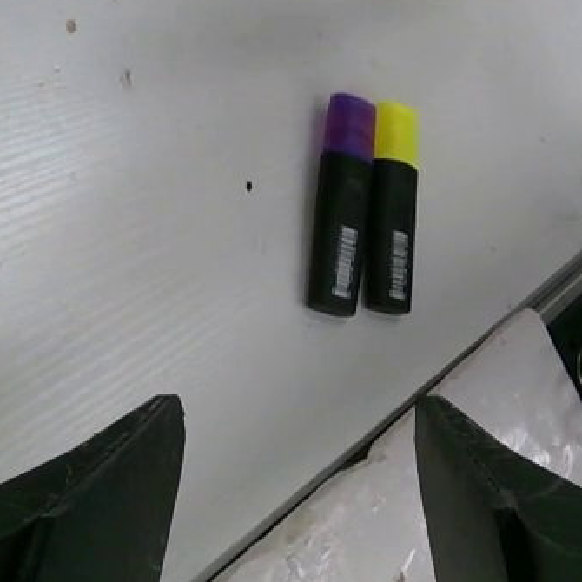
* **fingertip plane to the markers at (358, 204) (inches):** 6.4
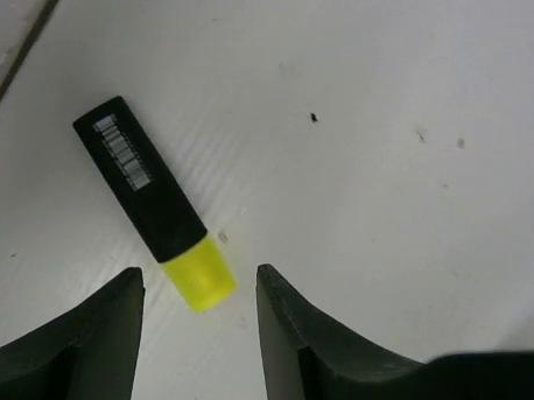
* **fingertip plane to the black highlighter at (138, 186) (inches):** 2.2
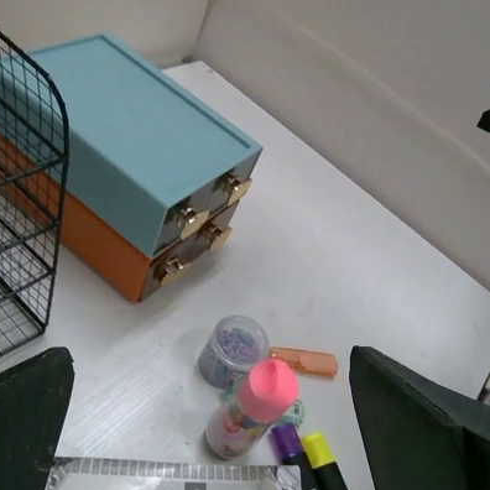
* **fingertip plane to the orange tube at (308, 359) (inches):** 8.4
